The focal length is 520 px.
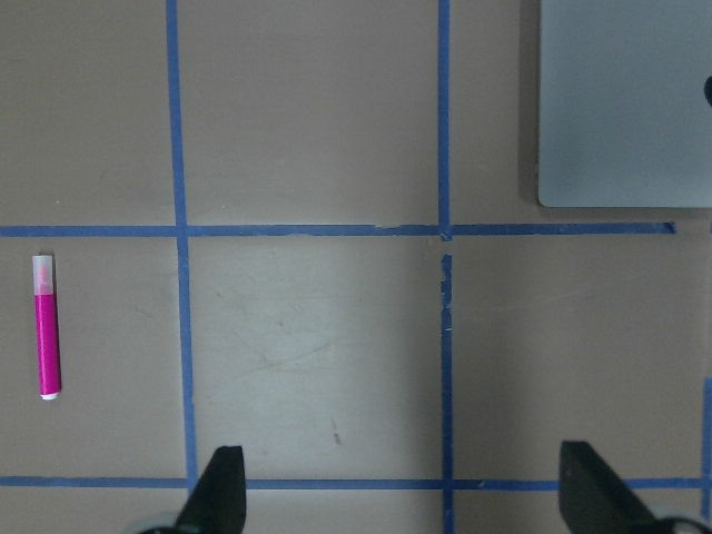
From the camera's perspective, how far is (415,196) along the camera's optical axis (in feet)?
1.510

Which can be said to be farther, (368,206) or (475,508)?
(475,508)

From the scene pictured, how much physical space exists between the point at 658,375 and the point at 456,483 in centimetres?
21.1

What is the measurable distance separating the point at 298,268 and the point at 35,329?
255mm

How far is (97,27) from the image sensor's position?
0.444 m

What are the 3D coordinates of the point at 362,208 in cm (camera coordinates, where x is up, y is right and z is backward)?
(5.0, -0.3, -46.3)

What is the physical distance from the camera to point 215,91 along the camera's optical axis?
45.0 centimetres

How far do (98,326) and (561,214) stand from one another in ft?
1.421

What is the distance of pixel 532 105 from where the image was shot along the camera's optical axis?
0.446 meters

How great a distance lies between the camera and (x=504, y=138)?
0.451 m

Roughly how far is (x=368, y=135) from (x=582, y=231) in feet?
0.679

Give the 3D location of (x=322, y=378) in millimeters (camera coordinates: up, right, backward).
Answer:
(-106, -40, -484)

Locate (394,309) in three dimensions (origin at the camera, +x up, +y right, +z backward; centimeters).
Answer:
(-4.1, 2.7, -47.5)

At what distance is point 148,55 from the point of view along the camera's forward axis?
44.6cm

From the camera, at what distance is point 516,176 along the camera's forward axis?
1.495 ft

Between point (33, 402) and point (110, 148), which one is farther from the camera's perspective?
point (33, 402)

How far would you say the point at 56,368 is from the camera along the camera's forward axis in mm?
485

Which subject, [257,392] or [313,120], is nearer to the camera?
[313,120]

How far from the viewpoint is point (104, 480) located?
501mm

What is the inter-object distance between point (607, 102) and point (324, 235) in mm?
268

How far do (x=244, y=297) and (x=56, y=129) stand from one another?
0.724ft
